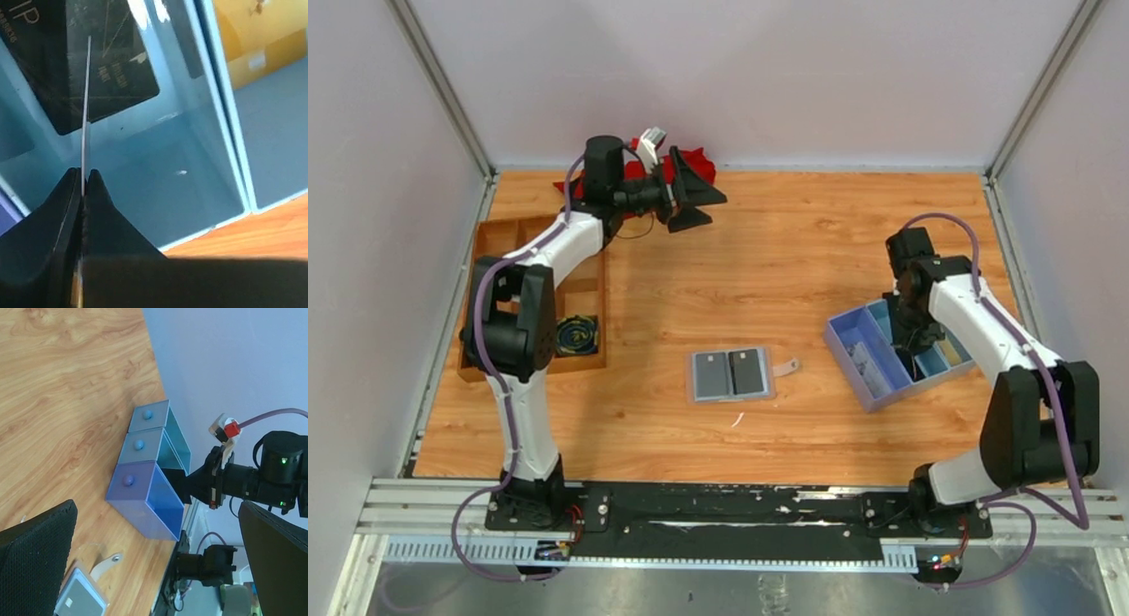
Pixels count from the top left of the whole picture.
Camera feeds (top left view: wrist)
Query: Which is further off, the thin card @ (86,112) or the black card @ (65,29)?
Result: thin card
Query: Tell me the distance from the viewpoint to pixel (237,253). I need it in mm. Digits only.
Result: 340
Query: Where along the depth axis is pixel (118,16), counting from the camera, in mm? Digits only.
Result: 183
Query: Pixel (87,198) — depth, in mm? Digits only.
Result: 112
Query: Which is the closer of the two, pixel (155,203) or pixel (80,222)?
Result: pixel (80,222)
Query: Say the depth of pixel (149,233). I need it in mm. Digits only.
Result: 187
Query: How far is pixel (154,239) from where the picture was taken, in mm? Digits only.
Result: 184
